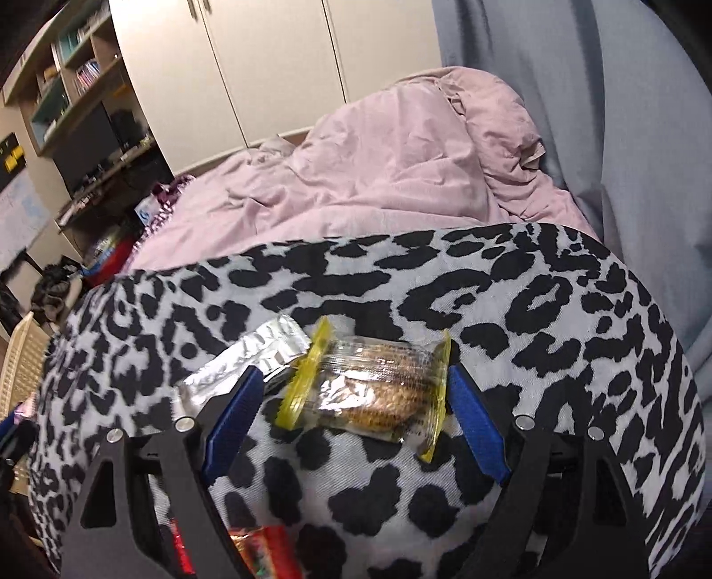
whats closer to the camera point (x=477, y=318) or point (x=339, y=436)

point (x=339, y=436)

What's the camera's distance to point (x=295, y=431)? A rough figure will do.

~0.12 m

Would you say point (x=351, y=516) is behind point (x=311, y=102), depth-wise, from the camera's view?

no

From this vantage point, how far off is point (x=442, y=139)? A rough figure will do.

~0.48 m

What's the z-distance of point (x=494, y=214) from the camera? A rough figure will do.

~0.50 m

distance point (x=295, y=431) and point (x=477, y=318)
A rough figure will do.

~0.11 m

